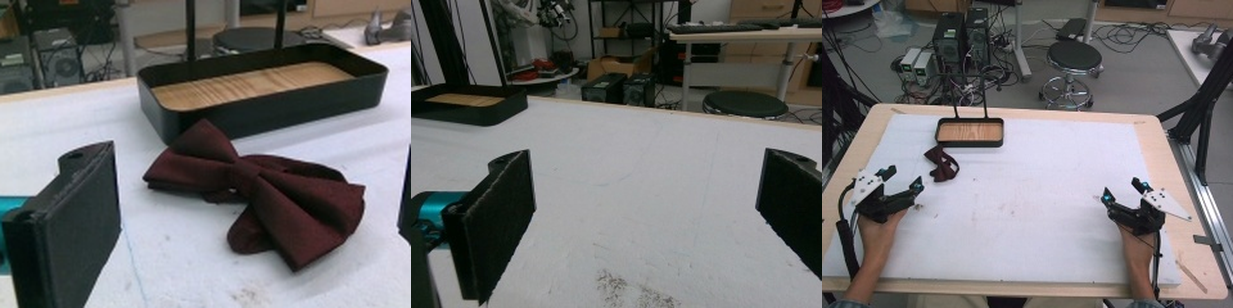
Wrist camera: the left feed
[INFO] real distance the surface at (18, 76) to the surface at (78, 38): 146 centimeters
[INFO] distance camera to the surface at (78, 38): 267 centimeters
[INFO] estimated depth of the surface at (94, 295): 18 centimeters
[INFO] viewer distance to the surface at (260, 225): 20 centimeters
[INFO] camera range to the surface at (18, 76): 133 centimeters
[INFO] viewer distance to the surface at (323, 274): 18 centimeters
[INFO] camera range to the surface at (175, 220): 22 centimeters
